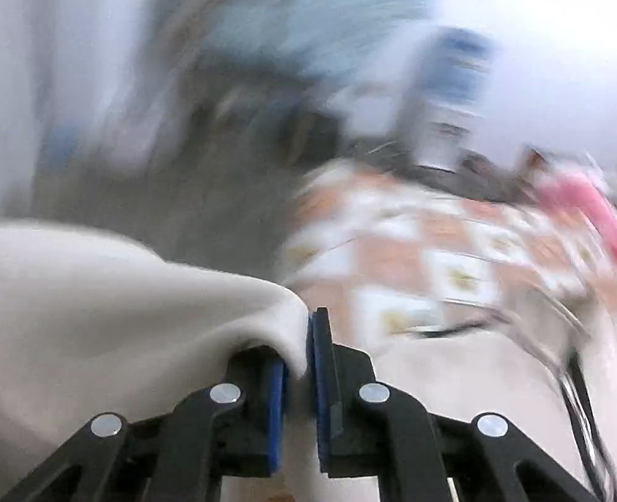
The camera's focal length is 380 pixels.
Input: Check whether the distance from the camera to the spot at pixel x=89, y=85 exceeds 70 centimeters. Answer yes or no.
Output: yes
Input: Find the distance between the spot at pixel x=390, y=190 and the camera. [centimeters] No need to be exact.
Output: about 57 centimeters
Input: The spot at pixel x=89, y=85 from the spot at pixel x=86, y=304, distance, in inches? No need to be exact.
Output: about 61 inches
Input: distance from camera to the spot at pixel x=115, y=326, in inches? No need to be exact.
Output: about 5 inches
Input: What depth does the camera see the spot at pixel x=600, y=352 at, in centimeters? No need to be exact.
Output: about 36 centimeters
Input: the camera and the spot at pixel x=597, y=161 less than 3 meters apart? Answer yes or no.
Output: yes
